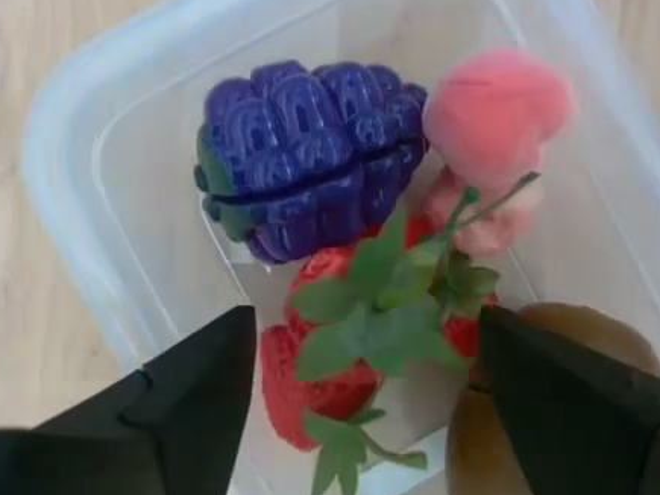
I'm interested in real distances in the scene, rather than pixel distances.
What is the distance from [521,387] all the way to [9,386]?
0.14 meters

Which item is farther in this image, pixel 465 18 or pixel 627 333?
pixel 465 18

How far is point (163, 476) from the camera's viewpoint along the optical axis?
61 millimetres

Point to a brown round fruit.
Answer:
[583, 336]

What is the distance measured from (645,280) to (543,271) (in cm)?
3.5

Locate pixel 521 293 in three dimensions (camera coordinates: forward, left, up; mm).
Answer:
(159, -62, -15)

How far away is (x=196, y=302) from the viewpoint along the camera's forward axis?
0.15 meters

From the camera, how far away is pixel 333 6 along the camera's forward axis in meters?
0.15

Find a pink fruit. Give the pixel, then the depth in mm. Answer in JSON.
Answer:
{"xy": [498, 113], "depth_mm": 108}

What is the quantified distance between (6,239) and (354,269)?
10.8 cm

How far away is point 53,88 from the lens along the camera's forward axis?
0.15m

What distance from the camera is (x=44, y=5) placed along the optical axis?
0.15 meters

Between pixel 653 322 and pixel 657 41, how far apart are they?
0.307 feet

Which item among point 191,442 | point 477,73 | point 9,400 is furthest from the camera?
point 9,400

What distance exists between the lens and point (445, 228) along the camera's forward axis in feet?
0.41

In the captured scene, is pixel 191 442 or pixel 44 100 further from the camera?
pixel 44 100

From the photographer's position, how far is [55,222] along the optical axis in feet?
0.48

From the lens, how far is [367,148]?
11.2cm

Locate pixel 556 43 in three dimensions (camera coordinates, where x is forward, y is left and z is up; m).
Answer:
(0.160, -0.074, 0.067)
